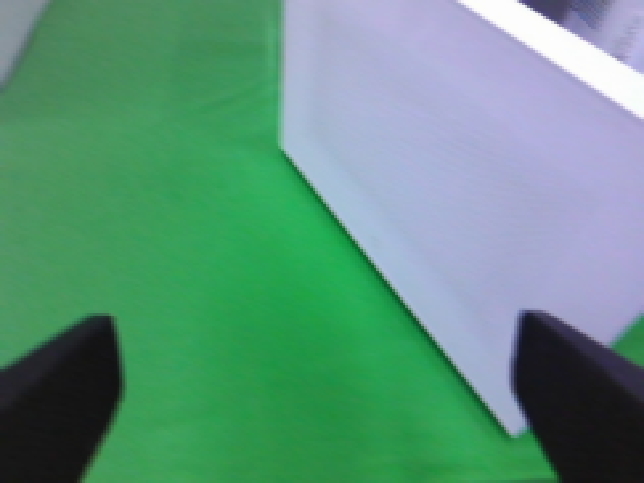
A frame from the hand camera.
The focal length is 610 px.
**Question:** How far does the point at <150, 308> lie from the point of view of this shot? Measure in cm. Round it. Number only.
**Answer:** 37

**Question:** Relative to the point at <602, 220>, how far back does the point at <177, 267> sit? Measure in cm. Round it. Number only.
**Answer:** 19

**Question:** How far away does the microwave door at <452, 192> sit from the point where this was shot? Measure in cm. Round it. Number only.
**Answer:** 27

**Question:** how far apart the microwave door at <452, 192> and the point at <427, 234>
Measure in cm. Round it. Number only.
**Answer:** 4

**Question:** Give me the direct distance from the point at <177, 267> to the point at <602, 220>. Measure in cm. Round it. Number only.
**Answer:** 27

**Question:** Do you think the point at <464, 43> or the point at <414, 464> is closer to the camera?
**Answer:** point at <464, 43>

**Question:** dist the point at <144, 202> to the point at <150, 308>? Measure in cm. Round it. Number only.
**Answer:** 9

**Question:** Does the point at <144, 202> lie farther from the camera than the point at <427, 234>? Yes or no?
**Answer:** yes

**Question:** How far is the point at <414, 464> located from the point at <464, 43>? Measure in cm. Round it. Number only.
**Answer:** 21

